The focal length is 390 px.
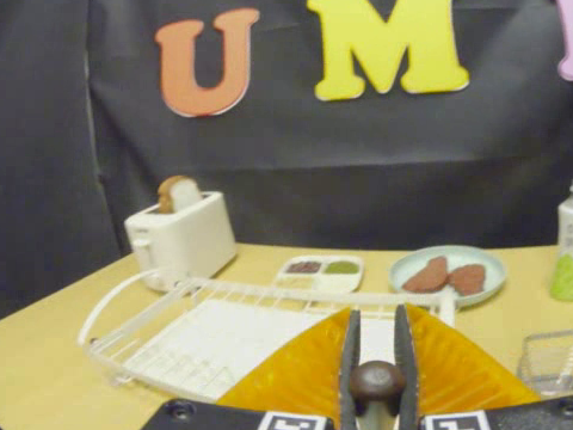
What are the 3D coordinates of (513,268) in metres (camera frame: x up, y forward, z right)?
(-0.126, 0.607, 0.401)

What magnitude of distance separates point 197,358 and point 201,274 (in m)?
0.262

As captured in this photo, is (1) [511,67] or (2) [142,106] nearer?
(1) [511,67]

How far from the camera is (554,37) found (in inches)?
23.03

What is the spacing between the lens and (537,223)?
739mm

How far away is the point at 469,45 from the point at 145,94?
0.879m

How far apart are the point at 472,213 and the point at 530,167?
17.9 centimetres

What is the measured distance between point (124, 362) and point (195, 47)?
87.4 centimetres

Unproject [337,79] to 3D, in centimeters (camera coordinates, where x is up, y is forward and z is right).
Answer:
(35.5, 82.8, 10.8)

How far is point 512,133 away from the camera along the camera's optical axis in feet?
2.297

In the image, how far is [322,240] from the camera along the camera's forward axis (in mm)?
967

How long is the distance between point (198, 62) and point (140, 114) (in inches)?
9.90

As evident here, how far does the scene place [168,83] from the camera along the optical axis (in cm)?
98.2

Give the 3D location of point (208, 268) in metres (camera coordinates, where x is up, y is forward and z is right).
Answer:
(-0.123, 0.752, -0.158)

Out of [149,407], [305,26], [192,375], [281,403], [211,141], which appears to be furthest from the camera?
[211,141]

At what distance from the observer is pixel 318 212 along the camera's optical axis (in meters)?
0.947

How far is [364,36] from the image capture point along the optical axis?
770 mm

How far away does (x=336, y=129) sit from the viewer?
0.865 m

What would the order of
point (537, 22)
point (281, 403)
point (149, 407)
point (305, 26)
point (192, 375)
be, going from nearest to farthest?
point (281, 403)
point (149, 407)
point (192, 375)
point (537, 22)
point (305, 26)

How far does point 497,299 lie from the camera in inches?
20.74

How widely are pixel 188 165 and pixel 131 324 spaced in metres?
0.633

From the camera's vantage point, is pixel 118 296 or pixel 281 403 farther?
pixel 118 296
